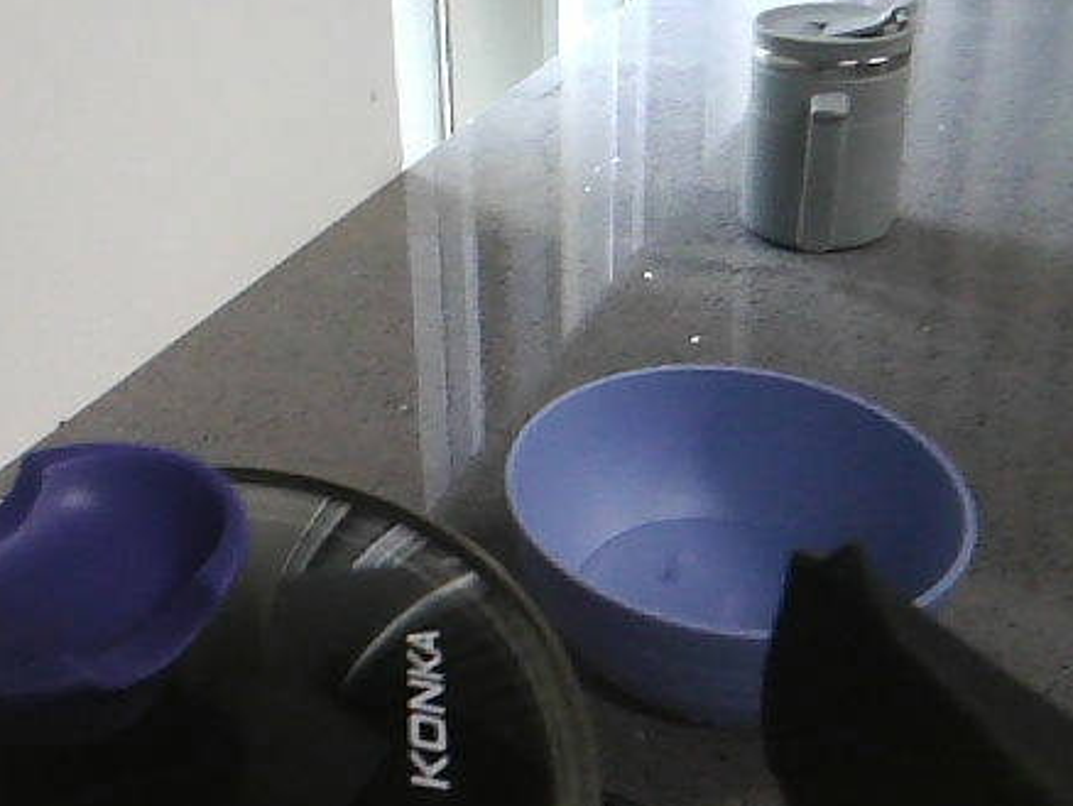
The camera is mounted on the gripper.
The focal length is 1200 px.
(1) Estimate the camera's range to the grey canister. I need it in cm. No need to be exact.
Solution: 65
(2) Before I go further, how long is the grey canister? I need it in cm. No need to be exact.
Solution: 15
